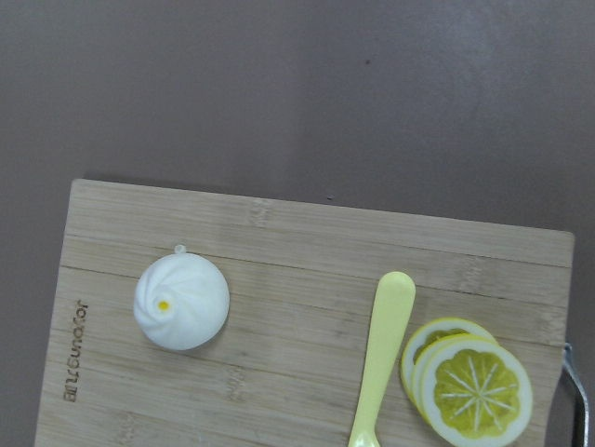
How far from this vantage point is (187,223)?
0.29m

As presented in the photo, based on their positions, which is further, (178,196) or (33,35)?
(33,35)

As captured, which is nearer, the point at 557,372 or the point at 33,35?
the point at 557,372

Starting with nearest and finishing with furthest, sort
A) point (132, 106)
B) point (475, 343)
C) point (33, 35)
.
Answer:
1. point (475, 343)
2. point (132, 106)
3. point (33, 35)

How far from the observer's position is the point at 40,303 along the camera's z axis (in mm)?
327

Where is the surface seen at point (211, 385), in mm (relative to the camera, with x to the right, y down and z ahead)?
(-57, 106, 279)

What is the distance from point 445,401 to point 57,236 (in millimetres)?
294

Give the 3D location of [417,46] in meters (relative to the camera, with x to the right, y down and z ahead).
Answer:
(0.079, -0.116, 0.284)

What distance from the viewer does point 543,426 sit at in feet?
0.79

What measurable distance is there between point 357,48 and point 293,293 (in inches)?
6.69

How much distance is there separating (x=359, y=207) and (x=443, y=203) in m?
0.05

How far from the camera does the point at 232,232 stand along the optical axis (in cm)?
28.4

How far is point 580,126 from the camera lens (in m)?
0.26

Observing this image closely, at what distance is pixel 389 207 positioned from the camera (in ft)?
0.92

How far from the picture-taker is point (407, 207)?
278 millimetres

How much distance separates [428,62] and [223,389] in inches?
9.88

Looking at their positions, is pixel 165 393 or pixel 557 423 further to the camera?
pixel 165 393

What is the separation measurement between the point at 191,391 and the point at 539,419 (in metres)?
0.21

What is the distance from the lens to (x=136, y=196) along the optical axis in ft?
0.98

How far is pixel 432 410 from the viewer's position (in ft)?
0.78

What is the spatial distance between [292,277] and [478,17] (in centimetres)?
20.7

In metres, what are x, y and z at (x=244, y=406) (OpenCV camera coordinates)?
(-0.034, 0.117, 0.274)

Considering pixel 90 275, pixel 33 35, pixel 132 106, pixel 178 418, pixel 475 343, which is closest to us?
pixel 475 343
